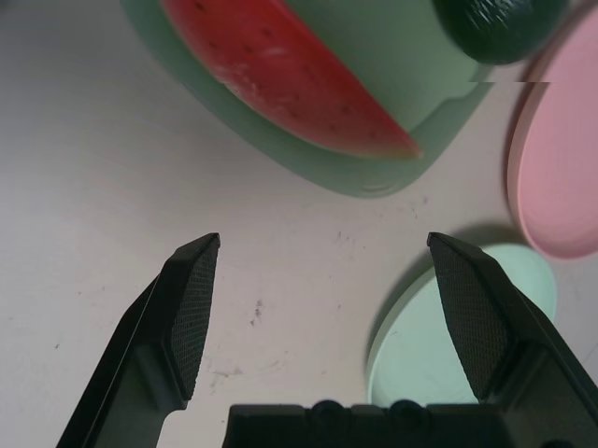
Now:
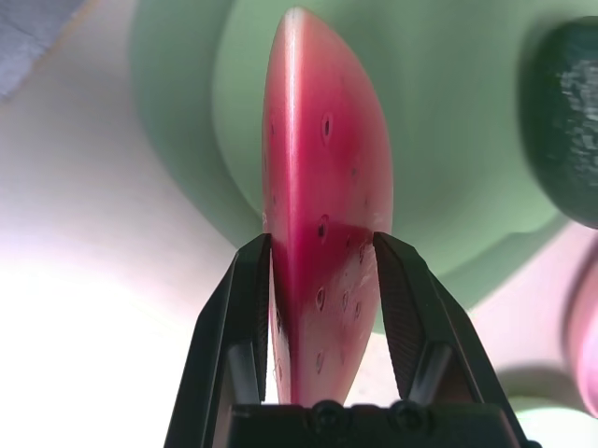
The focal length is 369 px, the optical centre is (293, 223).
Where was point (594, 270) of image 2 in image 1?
[519, 125]
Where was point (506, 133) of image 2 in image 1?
[427, 8]
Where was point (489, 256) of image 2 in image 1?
[432, 123]
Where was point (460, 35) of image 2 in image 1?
out of view
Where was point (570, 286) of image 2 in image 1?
[503, 144]
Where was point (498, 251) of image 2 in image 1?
[439, 118]
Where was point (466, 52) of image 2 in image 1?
out of view
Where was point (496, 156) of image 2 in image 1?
[422, 30]
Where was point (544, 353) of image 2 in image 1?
[493, 209]
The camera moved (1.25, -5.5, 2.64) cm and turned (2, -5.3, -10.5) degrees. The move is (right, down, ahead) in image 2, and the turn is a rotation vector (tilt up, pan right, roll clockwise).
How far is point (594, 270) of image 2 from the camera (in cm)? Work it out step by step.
In image 1: (519, 125)
Lens distortion: small
Without the rotation = (519, 125) rotated by (-2, 5.3, 10.5) degrees = (581, 181)
Shift in y = 181 − 270 = -89 px
Pixels from centre = 181 − 223 = -42 px
Depth = (focal length × move down − pixels from centre × move ahead) / shift = (369 × (-5.5) − (-42) × 2.64) / (-89) = (-2029.5 − (-110.88)) / (-89) = -1918.62 / (-89) = 21.6 cm
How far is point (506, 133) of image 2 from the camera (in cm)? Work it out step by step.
In image 1: (427, 8)
Lens distortion: small
Without the rotation = (427, 8) rotated by (-2, 5.3, 10.5) degrees = (501, 48)
Shift in y = 48 − 133 = -85 px
Pixels from centre = 48 − 223 = -175 px
Depth = (focal length × move down − pixels from centre × move ahead) / shift = (369 × (-5.5) − (-175) × 2.64) / (-85) = (-2029.5 − (-462)) / (-85) = -1567.5 / (-85) = 18.4 cm
